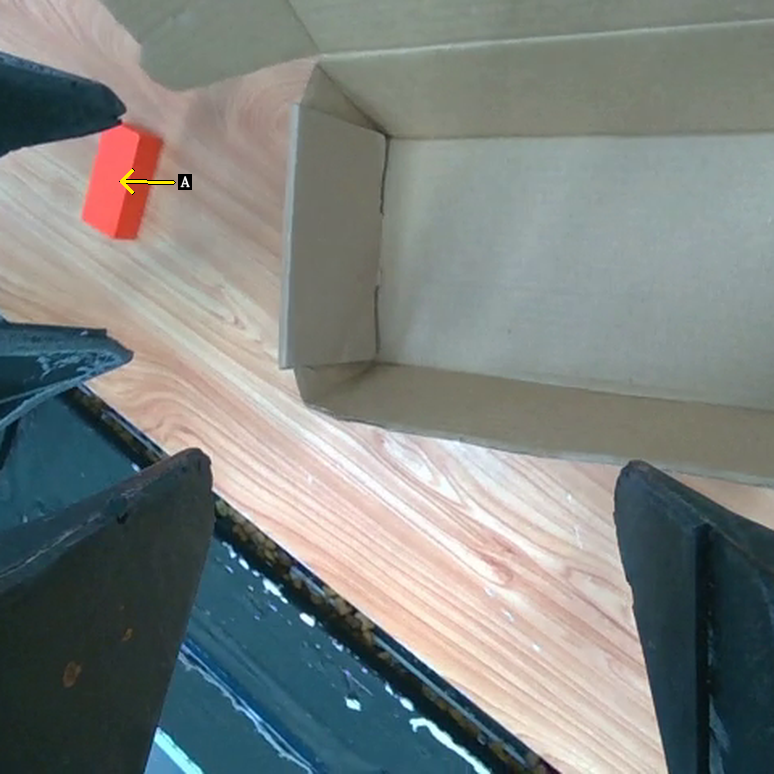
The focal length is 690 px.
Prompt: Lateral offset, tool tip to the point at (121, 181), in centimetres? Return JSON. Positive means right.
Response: {"right_cm": -14.1}

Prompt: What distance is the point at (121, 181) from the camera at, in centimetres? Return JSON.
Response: {"result_cm": 31.6}

